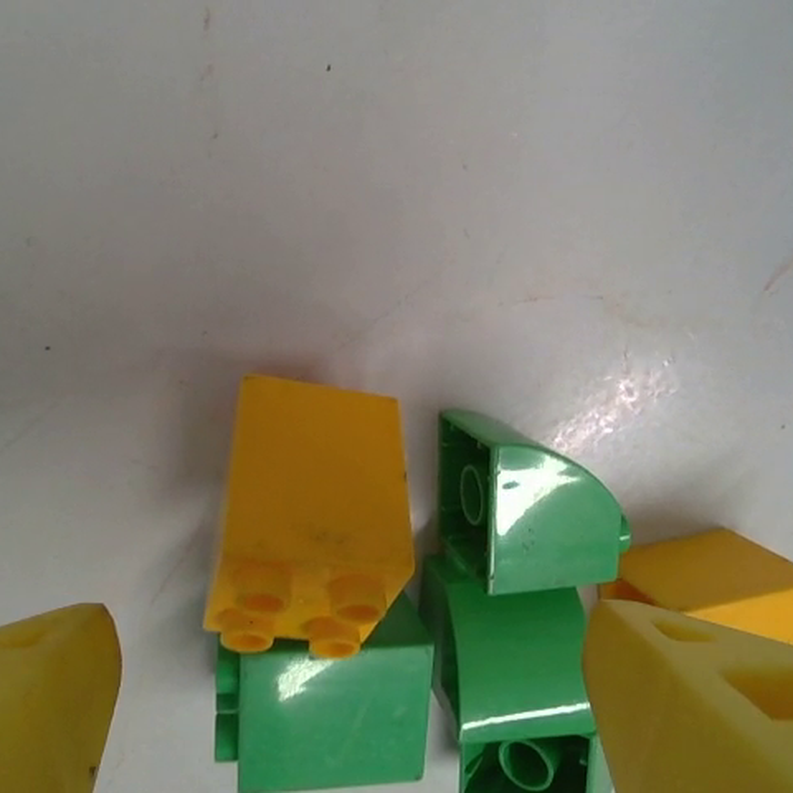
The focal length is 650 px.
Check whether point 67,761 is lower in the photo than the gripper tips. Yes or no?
Yes.
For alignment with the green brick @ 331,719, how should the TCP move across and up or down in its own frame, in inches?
0.1 in to the left, then 1.6 in down.
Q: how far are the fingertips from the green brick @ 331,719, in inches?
1.8 in.
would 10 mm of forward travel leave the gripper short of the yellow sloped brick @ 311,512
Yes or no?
Yes.
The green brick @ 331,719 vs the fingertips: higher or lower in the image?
Lower.
